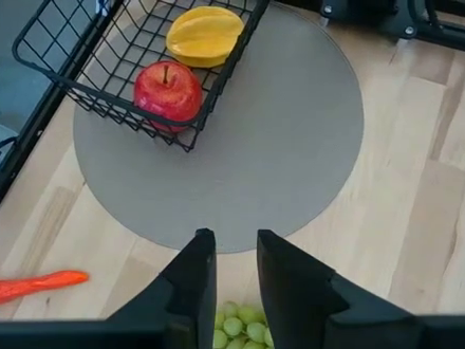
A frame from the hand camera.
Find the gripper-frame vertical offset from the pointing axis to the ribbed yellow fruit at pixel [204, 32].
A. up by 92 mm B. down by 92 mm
A. up by 92 mm

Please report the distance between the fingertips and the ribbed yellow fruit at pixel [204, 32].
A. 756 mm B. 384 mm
B. 384 mm

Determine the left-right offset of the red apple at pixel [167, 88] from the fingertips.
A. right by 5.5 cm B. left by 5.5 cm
B. left by 5.5 cm

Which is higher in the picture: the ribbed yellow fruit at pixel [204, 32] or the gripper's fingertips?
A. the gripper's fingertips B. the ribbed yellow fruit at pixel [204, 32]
B. the ribbed yellow fruit at pixel [204, 32]

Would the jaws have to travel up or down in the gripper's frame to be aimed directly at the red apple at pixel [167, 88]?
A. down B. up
B. up

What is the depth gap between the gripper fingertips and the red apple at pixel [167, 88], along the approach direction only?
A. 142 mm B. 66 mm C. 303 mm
C. 303 mm

